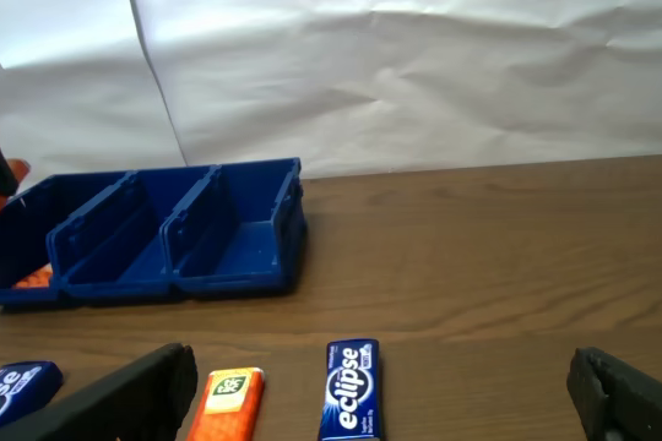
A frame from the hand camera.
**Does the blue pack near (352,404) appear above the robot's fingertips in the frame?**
no

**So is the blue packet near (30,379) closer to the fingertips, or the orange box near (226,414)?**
orange box

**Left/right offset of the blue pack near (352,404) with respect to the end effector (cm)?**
2.4 left

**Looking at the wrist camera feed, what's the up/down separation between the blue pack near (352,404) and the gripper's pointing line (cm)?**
14.6 down

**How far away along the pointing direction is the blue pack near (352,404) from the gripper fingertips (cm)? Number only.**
9.5

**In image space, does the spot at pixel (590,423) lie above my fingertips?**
no

